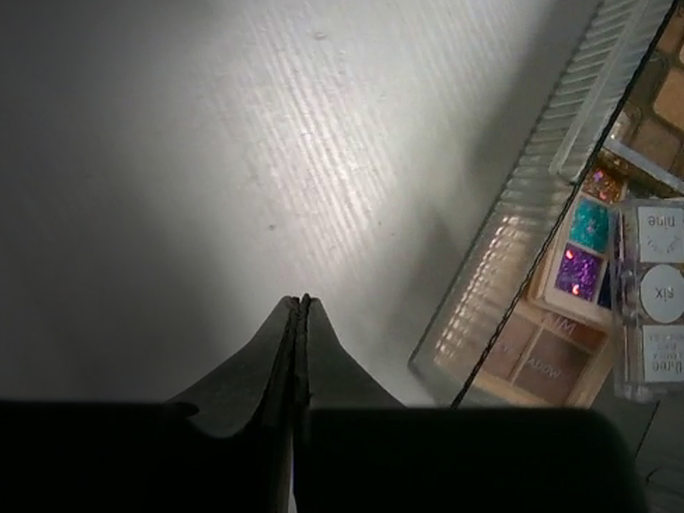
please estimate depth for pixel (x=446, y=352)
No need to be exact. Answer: 20cm.
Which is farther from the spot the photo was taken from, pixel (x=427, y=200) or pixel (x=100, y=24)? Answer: Pixel (x=427, y=200).
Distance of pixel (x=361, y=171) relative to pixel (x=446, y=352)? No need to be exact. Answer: 10cm.
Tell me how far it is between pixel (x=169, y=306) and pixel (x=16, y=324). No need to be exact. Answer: 7cm.
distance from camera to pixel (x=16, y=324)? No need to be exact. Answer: 23cm.
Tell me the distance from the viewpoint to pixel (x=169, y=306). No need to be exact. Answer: 25cm.
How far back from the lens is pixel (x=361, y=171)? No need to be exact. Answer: 26cm.
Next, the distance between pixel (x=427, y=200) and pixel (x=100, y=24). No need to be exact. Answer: 16cm.
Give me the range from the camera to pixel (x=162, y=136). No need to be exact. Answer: 23cm.
